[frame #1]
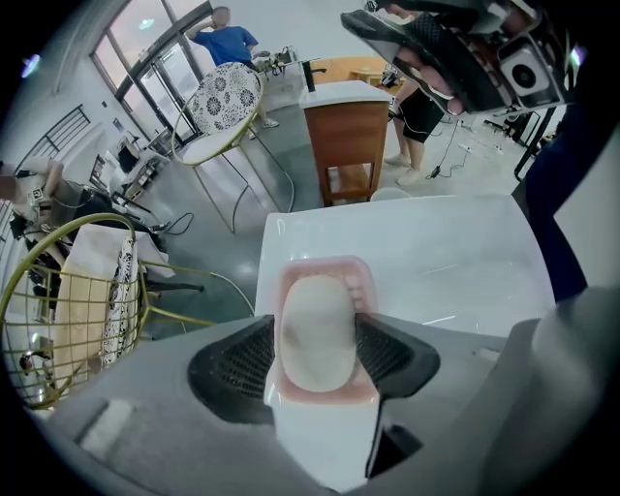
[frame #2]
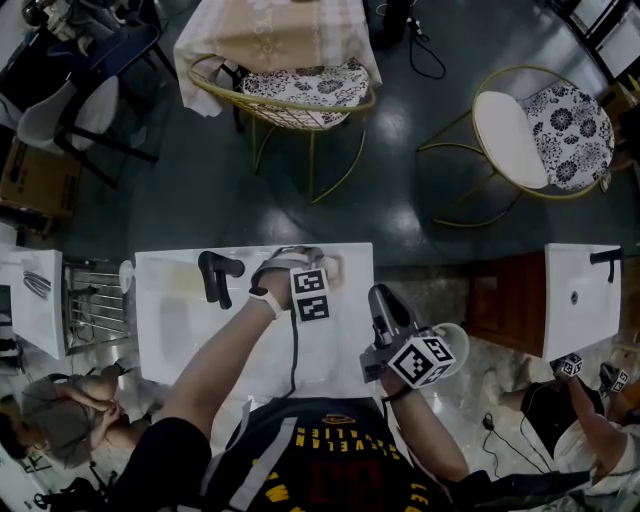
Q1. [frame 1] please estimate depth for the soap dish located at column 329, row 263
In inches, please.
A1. Approx. 5.6 inches

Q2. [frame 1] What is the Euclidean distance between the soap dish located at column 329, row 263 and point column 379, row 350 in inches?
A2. Approx. 3.5 inches

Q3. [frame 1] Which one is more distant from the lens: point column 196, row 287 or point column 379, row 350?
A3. Point column 196, row 287

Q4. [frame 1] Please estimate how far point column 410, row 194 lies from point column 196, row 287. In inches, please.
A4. Approx. 66.5 inches

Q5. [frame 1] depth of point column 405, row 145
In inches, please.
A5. Approx. 45.4 inches

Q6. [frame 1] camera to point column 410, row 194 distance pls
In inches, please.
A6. Approx. 43.0 inches

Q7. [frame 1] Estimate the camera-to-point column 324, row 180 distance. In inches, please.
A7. Approx. 35.4 inches

